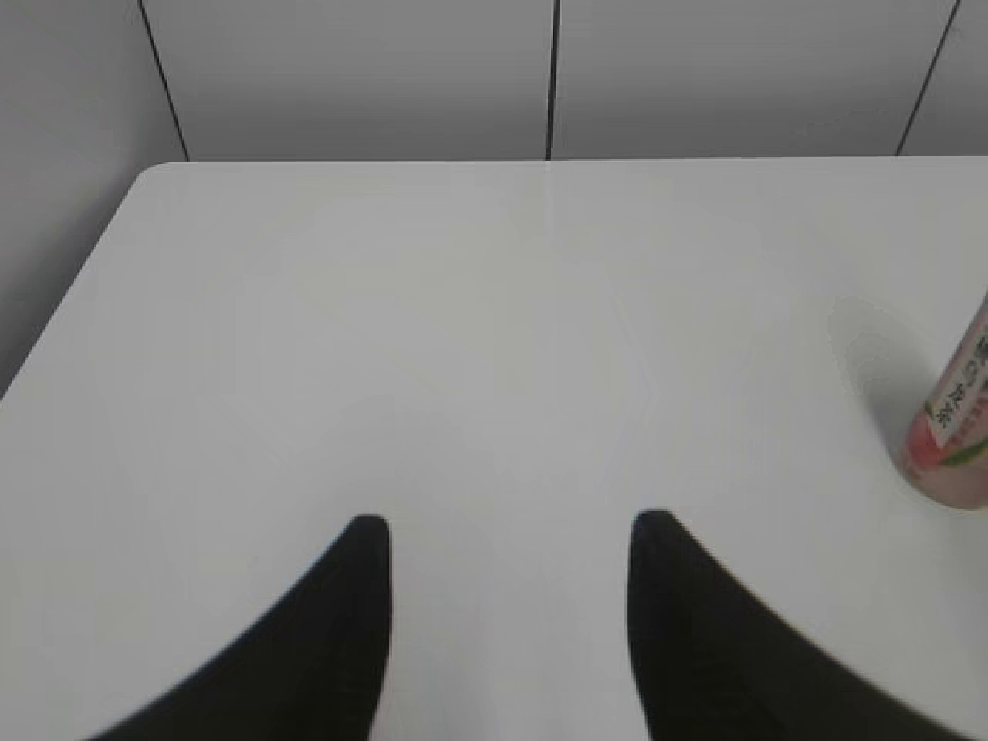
the bottle seen at (945, 451) fingertip range (mm) = 403
